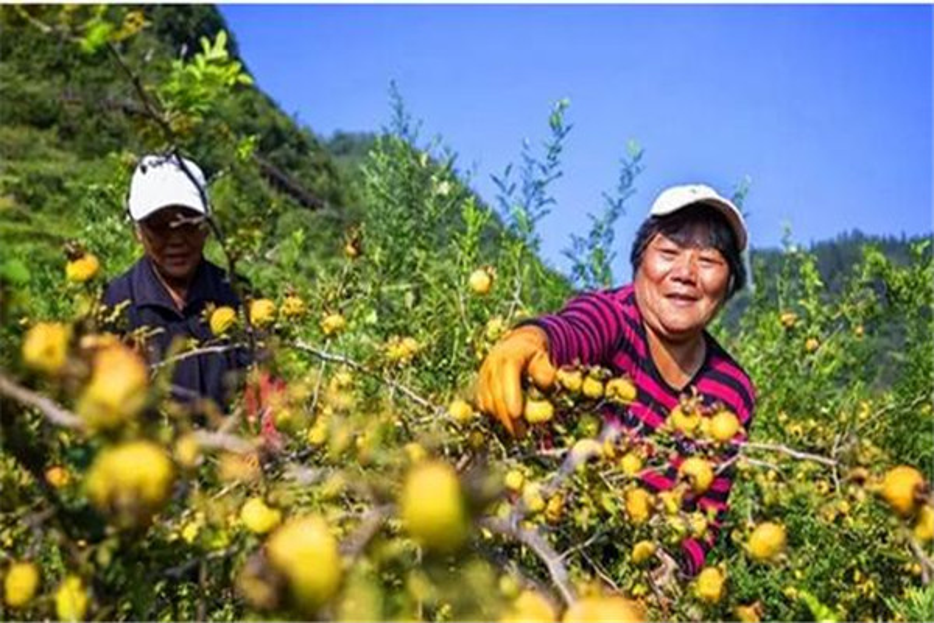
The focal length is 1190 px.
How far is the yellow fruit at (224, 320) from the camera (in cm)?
193.0
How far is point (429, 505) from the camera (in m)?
0.823
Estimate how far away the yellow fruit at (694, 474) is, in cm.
149.8
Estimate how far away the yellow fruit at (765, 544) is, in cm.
142.9
